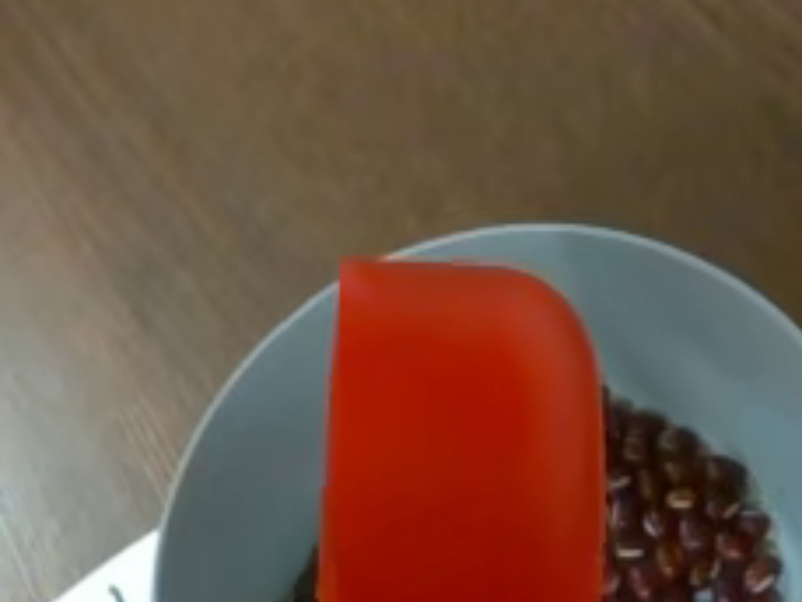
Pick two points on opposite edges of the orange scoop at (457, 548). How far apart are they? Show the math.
Actual size ≈ 2.5 cm
Edge pixels: (323, 539), (599, 558)
Size in the image = √((599 − 323)² + (558 − 539)²) = 277 px
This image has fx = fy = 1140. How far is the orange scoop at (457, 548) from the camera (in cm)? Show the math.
Depth = focal length × actual size ÷ size in the image = 1140 × 2.5 ÷ 277 = 10.3 cm
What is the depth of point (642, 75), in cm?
30.7
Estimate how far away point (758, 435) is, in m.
0.199
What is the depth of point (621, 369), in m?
0.221
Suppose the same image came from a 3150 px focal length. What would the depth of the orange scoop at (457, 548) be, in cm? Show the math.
Depth = focal length × actual size ÷ size in the image = 3150 × 2.5 ÷ 277 = 28.4 cm
